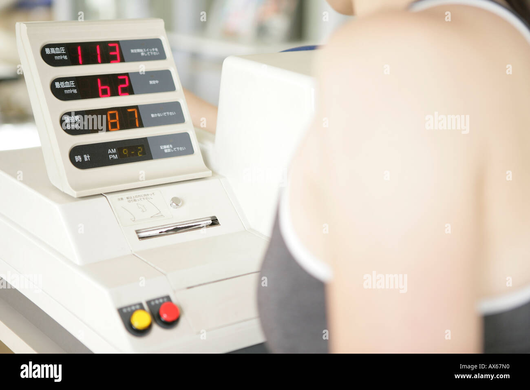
Distance of the black display screen seen at (121, 118) relative to point (257, 128)?
A. 24.0 centimetres
B. 16.1 centimetres
C. 10.8 centimetres
B. 16.1 centimetres
Tell me if point (356, 300) is farther away than the paper dispensing slot seen at (177, 227).
A. Yes
B. No
B. No
the depth at point (288, 266)?
A. 156.8 centimetres
B. 72.4 centimetres
B. 72.4 centimetres
Estimate how far from the lens the digital display panel seen at (131, 150) is.
A. 103.5 centimetres
B. 178.3 centimetres
A. 103.5 centimetres
Camera distance of the black display screen seen at (121, 118)?
A. 103.5 centimetres
B. 180.0 centimetres
A. 103.5 centimetres
What's the camera's distance to point (240, 136)?
A. 467.0 centimetres
B. 104.3 centimetres
C. 220.7 centimetres
D. 988.4 centimetres
B. 104.3 centimetres
What is the depth value of point (257, 128)?
A. 51.0 centimetres
B. 400.8 centimetres
C. 201.6 centimetres
D. 101.4 centimetres
D. 101.4 centimetres
